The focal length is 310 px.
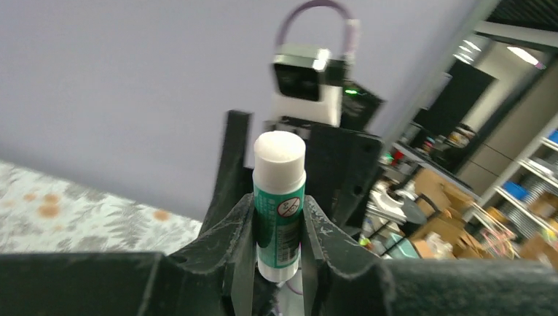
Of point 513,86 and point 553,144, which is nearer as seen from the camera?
point 553,144

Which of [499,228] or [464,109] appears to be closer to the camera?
[464,109]

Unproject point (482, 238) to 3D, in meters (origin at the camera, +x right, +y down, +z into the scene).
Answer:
(2.321, 0.914, 3.495)

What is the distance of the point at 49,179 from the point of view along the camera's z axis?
0.739 meters

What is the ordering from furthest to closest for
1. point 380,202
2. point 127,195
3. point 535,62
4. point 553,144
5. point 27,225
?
point 535,62
point 553,144
point 380,202
point 127,195
point 27,225

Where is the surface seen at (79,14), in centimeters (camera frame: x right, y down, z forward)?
(-40.3, -28.8, 63.4)

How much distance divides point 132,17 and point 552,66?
15.365 ft

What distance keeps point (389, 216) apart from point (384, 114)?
81.2cm

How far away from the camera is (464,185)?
95.0 centimetres

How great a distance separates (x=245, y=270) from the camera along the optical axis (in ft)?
0.327

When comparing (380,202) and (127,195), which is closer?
(127,195)

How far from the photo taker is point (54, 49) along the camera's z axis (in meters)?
0.657

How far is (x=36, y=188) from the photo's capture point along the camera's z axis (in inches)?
27.55

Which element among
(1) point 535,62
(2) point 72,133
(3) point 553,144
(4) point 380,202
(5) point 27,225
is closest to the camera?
(5) point 27,225

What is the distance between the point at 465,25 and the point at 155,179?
2.775ft

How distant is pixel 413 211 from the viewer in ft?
5.875

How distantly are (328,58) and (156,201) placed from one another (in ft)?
2.438

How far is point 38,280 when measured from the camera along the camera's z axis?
3.2 centimetres

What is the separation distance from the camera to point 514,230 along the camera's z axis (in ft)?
11.230

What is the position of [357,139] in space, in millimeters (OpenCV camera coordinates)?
(59, -14, 235)

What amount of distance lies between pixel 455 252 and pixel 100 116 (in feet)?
11.001

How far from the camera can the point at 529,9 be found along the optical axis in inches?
149.30

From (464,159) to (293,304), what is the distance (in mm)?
4069
